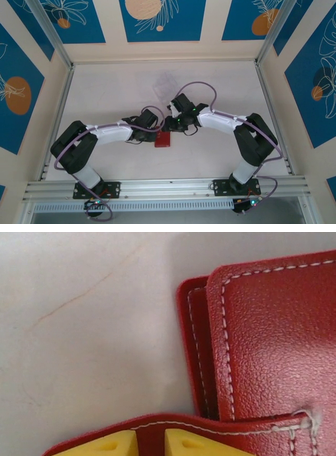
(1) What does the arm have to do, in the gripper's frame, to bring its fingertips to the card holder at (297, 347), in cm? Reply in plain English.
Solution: 3.7 centimeters to the right, 3.6 centimeters up and 0.3 centimeters back to reach the card holder at (297, 347).
